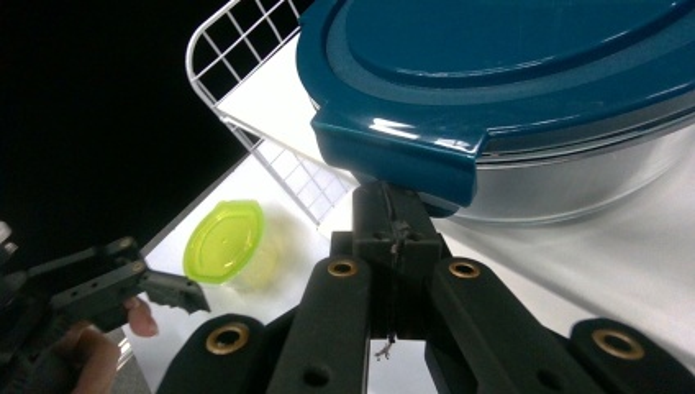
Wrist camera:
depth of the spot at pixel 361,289 6.8 cm
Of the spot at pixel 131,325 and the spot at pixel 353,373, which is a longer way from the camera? The spot at pixel 131,325
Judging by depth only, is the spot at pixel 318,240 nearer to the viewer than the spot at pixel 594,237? Nope
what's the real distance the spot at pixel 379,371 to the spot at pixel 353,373 29.3 cm
